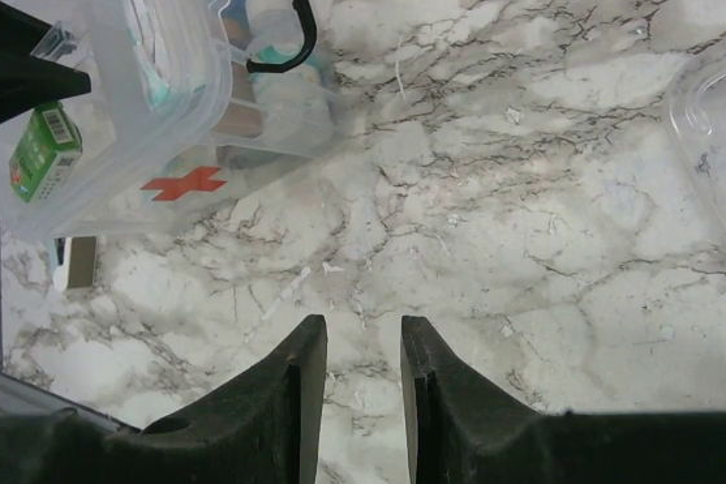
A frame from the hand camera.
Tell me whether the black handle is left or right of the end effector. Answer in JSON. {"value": "left"}
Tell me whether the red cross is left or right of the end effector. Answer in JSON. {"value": "left"}
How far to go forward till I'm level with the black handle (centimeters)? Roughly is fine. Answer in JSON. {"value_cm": 19}
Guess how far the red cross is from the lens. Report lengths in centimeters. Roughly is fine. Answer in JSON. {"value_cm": 35}
